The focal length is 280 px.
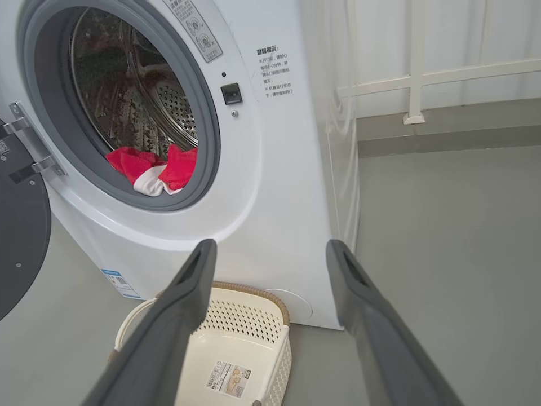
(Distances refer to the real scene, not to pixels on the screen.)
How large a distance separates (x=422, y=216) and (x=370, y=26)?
76.4 cm

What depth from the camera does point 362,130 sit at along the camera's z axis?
1.21m

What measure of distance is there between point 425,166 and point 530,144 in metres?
0.34

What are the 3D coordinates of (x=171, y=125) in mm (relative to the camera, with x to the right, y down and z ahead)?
(-259, -201, 730)

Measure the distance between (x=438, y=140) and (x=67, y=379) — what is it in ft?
4.36

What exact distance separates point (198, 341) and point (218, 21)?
0.59 metres

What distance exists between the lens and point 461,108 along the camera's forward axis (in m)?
1.16

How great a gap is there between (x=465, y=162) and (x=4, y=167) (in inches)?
47.84

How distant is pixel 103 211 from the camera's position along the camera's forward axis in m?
0.55

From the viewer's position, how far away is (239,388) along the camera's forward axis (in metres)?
0.49

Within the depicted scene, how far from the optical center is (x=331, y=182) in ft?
1.28

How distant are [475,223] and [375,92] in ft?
2.20

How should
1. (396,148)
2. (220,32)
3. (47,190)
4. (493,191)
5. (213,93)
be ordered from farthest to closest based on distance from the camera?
(396,148) → (493,191) → (47,190) → (213,93) → (220,32)

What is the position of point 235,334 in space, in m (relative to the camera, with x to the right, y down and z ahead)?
(-0.076, 0.285, 0.578)

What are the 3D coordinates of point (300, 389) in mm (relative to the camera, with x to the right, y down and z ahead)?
(54, 335, 469)

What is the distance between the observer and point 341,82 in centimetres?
48.1

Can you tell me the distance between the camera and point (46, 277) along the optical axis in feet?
3.09

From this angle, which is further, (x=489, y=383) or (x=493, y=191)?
(x=493, y=191)

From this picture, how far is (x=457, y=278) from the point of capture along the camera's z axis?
0.58 metres

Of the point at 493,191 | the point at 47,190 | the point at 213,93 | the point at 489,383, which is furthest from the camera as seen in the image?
the point at 493,191

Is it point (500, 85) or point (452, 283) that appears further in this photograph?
point (500, 85)

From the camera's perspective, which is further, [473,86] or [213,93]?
[473,86]

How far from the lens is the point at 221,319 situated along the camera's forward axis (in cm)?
58.1
